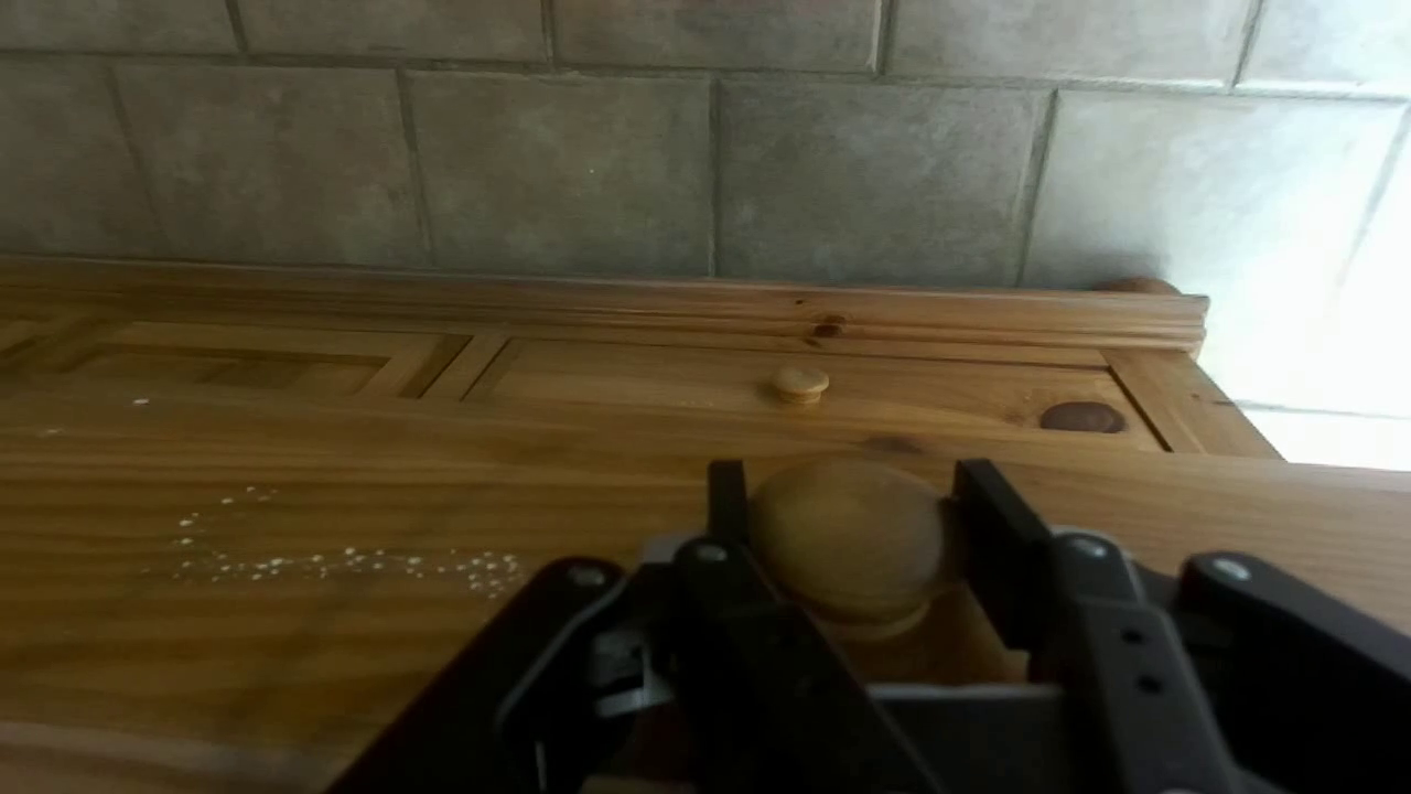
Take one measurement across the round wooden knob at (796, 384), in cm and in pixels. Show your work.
Actual size ≈ 4.3 cm
Edges: (773, 384), (828, 384)
Apparent size = 828 - 773 = 55 px
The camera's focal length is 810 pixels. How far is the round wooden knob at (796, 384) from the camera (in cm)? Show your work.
Distance = focal length × actual size / apparent size = 810 × 4.3 / 55 = 63.3 cm
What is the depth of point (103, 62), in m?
0.808
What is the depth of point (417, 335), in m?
0.745
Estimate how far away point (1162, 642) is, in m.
0.096
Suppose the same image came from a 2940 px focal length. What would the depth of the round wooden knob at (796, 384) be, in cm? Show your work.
Distance = focal length × actual size / apparent size = 2940 × 4.3 / 55 = 229.9 cm
